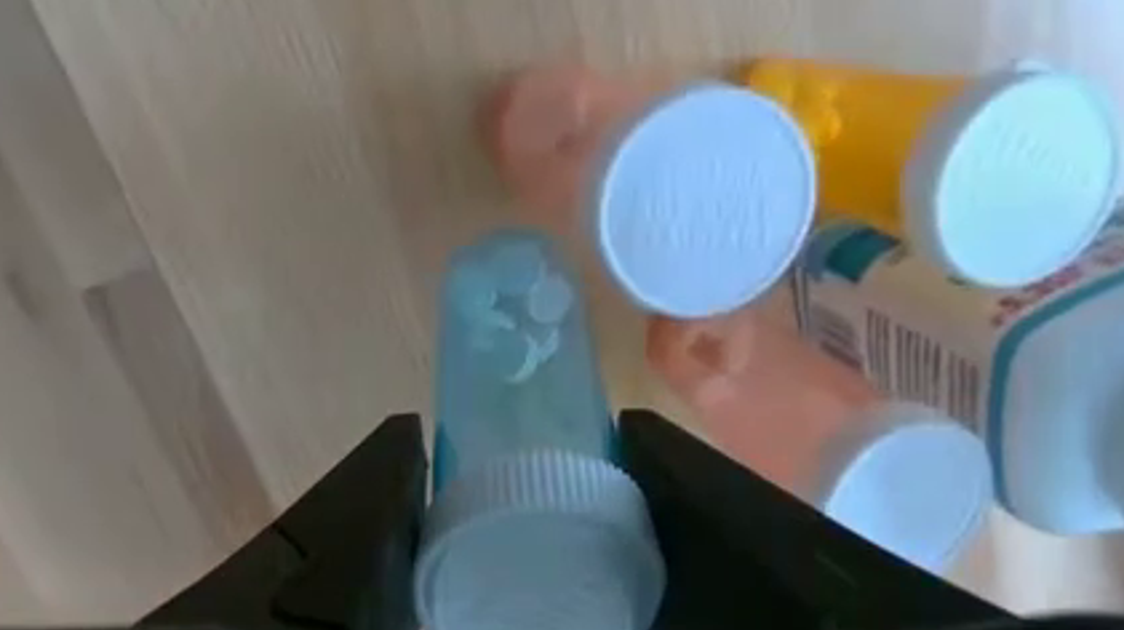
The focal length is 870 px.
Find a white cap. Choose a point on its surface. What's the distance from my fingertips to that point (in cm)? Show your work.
Where the fingertips would meet: at (530, 449), depth ≈ 10.9 cm
White cap: at (706, 174), depth ≈ 9.2 cm
Ahead = object depth - fingertip depth = 9.2 - 10.9 = -1.7 cm
Right of the fingertips ≈ 1.7 cm
Down from the fingertips ≈ -3.2 cm
Total distance = √(ahead² + right² + down²) = √((-1.7)² + 1.7² + (-3.2)²) = 4.0 cm
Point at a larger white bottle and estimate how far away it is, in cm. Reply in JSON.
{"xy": [1103, 367], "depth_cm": 11.1}
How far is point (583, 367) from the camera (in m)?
0.10
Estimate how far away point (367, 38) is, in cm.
14.1
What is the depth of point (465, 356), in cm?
10.8
